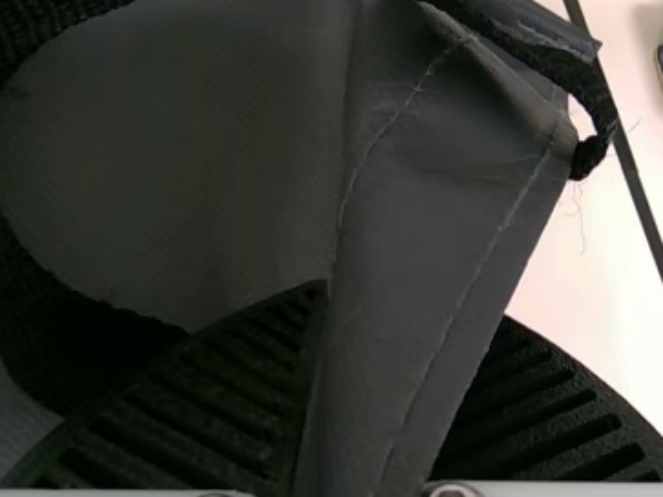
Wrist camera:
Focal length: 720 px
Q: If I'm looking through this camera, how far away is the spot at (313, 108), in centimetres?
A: Approximately 35.1 cm.
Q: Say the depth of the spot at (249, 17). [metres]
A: Approximately 0.346 m.
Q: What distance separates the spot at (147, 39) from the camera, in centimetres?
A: Approximately 28.7 cm.
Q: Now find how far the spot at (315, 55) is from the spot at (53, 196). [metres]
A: Approximately 0.142 m.
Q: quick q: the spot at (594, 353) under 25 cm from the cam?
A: No.
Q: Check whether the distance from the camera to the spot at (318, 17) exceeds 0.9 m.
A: No.
